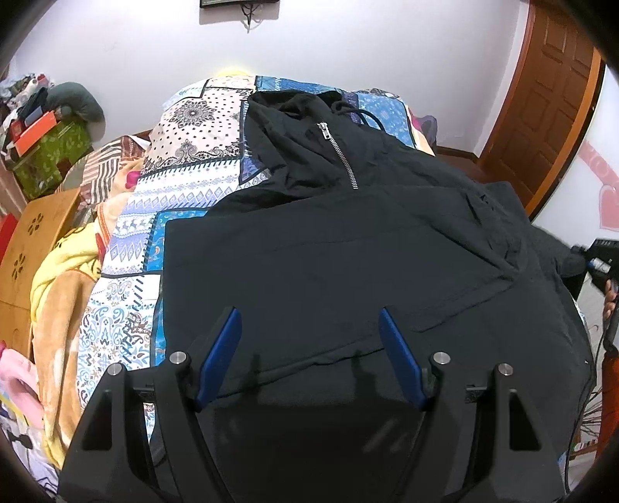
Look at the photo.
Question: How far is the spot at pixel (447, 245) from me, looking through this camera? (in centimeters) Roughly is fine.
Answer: 23 cm.

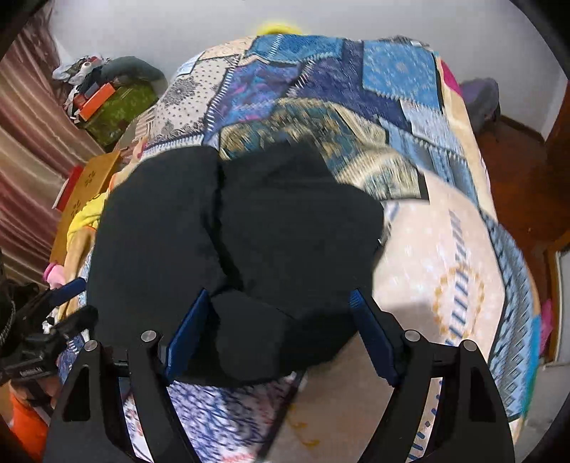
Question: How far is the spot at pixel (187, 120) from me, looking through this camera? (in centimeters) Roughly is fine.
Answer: 39 cm.

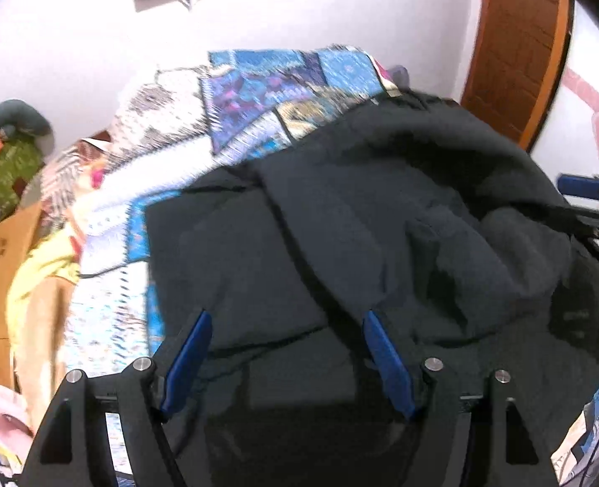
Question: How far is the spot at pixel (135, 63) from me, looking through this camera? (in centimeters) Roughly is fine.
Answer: 85 cm.

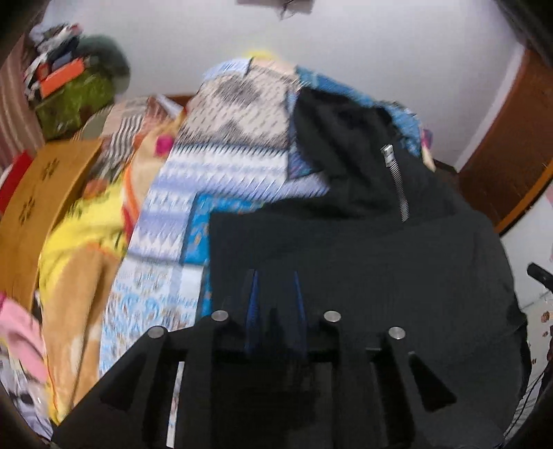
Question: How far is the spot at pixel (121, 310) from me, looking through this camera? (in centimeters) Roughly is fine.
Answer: 18 cm.

